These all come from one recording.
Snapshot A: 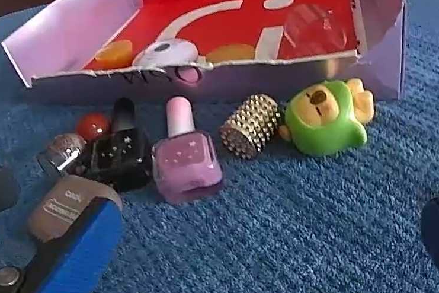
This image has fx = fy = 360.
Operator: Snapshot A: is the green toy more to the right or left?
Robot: Right
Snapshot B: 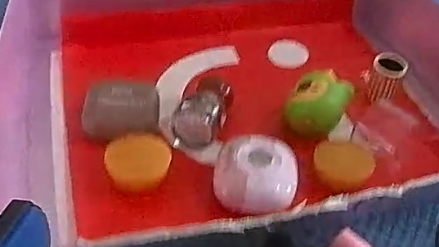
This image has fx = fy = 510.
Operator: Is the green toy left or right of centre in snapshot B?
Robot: Right
